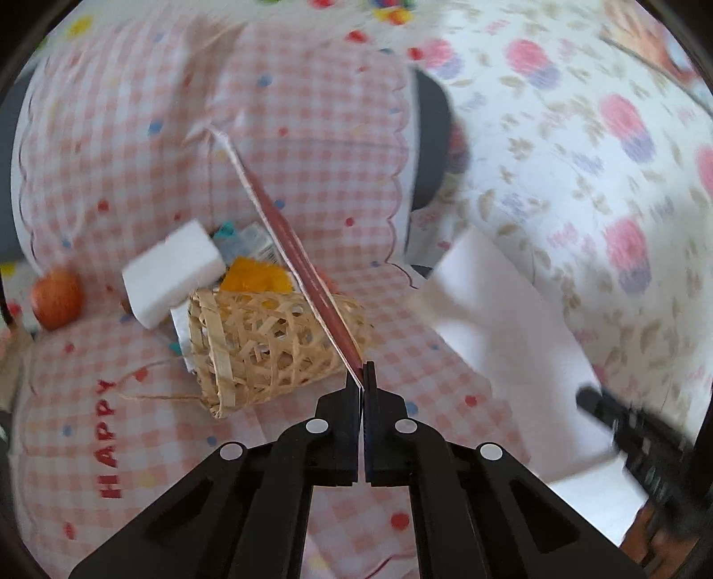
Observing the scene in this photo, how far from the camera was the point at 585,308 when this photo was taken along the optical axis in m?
0.449

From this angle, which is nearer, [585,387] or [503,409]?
[585,387]

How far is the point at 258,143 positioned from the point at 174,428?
293mm

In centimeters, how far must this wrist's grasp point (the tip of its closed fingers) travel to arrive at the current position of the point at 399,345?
18.0

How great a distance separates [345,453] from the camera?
2.75 inches

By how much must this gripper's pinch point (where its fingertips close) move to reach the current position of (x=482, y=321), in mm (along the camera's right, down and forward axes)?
(90, -22, 55)

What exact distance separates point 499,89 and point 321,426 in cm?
72.8

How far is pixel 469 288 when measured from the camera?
0.189 metres

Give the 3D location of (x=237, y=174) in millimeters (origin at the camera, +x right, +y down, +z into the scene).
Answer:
(-137, -146, 265)

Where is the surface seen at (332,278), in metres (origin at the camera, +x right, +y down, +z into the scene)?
(-0.037, -0.035, 0.390)

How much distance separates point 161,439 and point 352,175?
37.3 centimetres

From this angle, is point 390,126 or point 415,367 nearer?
point 415,367

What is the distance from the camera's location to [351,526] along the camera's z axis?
0.140 metres

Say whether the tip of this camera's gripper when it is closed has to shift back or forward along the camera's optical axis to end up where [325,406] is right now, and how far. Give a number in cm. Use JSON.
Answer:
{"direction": "back", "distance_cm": 4.2}

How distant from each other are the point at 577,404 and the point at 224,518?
0.209 metres

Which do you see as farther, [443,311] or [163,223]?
[163,223]

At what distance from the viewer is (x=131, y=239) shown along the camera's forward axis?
222 mm

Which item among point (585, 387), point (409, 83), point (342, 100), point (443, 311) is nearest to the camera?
point (585, 387)

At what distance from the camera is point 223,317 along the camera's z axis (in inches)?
5.55

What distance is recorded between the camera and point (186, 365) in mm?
195

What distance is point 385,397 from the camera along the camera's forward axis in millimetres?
94

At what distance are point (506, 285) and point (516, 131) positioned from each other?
20.91 inches

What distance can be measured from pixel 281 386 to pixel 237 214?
229 millimetres

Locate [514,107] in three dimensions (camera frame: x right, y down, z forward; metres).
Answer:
(0.354, -0.445, 0.427)

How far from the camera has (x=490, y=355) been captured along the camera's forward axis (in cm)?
18.8

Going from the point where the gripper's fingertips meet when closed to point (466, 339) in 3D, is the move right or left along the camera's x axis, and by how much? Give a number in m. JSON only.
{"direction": "right", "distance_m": 0.083}

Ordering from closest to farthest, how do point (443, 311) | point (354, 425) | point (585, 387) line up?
point (354, 425) → point (585, 387) → point (443, 311)
